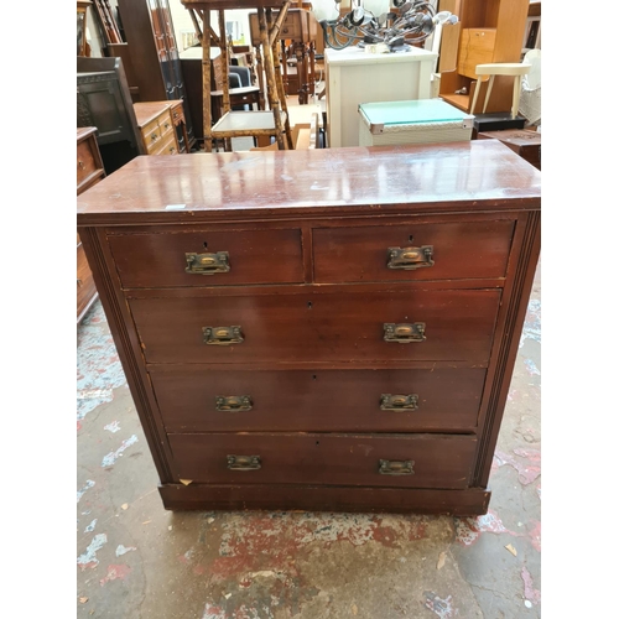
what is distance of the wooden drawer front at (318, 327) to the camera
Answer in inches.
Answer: 50.3 inches
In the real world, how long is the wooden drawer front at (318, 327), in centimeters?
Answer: 86.0 centimeters
